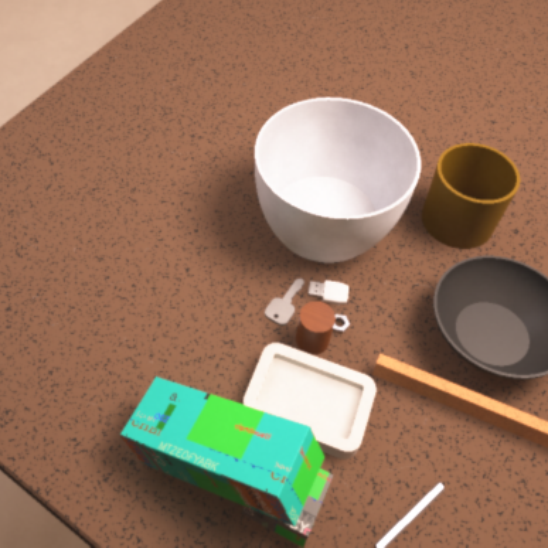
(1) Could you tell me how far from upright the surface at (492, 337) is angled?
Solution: 90 degrees
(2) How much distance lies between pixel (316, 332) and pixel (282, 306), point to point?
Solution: 5 cm
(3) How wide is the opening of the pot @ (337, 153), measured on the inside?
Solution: 12 cm
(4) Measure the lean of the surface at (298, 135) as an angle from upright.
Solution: 8 degrees
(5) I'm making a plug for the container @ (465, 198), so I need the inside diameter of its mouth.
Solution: 6 cm
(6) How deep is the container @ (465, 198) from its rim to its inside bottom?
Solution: 6 cm
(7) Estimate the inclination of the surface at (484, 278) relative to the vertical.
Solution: 38 degrees
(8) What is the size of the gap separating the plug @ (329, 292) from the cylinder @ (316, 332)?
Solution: 2 cm
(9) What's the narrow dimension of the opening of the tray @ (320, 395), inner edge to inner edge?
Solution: 4 cm
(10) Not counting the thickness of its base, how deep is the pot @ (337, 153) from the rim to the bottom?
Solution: 8 cm
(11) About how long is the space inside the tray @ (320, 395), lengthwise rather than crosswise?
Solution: 7 cm
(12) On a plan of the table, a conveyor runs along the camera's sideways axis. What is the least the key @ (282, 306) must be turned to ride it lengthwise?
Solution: 59 degrees
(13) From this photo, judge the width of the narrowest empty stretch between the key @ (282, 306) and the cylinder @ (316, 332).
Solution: 1 cm
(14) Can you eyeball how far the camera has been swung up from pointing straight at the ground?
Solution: 33 degrees
